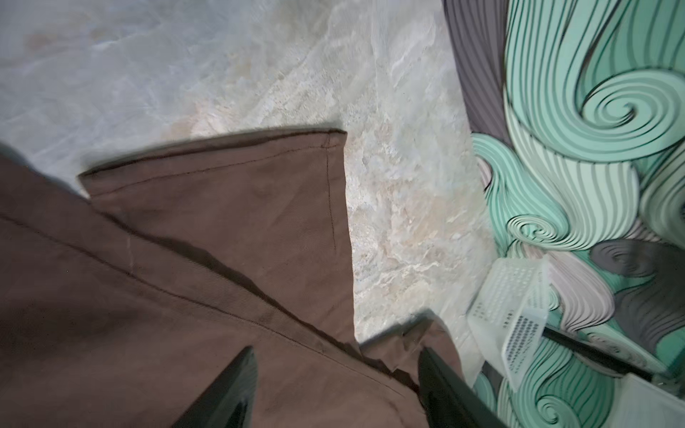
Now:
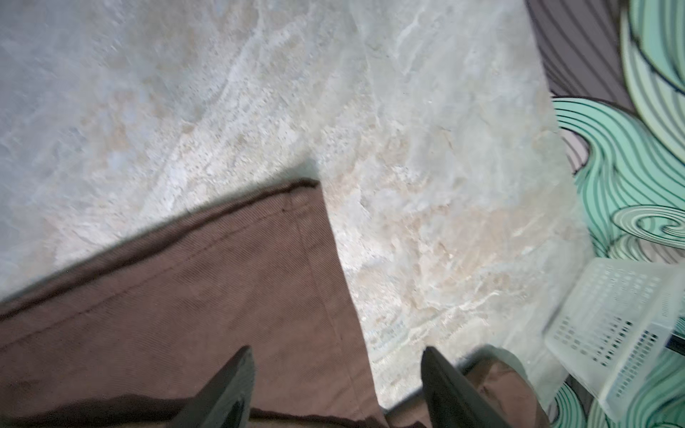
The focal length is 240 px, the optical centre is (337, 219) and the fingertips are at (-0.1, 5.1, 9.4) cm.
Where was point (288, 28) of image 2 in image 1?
[340, 40]
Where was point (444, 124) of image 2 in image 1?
[412, 125]
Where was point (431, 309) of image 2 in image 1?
[395, 261]
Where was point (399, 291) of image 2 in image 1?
[377, 237]
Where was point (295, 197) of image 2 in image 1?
[332, 138]
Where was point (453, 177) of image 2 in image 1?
[415, 163]
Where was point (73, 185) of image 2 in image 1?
[215, 88]
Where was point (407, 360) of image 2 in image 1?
[376, 300]
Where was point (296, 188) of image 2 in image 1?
[333, 132]
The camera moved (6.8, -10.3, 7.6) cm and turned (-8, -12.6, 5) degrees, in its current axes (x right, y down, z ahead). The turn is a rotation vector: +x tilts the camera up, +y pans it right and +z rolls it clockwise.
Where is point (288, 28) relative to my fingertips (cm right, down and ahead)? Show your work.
In image 1: (340, 40)
Lens distortion: small
Without the rotation = (340, 40) rotated by (8, 12.6, -5) degrees = (378, -26)
Parallax in x = 378 - 288 = 90 px
Pixels from centre = 378 - 337 = 41 px
Depth = (focal length * move right - pixels from centre * move ahead) / parallax = (240 * 6.8 - 41 * 7.6) / 90 = (1632 - 311.6) / 90 = 1320.4 / 90 = 14.7 cm
Right of the camera: about -3.0 cm
Down from the camera: about -11.0 cm
From the fingertips = (right, down, depth) - fingertips = (-3.0, -11.0, 14.7) - (-0.1, 5.1, 9.4) = (-2.9, -16.1, 5.3) cm
If I closed now, would that point be between the fingertips? no
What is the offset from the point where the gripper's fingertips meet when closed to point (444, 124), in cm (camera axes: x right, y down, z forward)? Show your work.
In image 1: (412, 125)
Lens distortion: small, but non-square pixels can throw off triangulation
Estimated depth: about 22.0 cm
Right of the camera: about 9.9 cm
Down from the camera: about -8.2 cm
From the fingertips = (right, down, depth) - fingertips = (9.9, -8.2, 22.0) - (-0.1, 5.1, 9.4) = (10.0, -13.3, 12.6) cm
If I closed now, would that point be between the fingertips? no
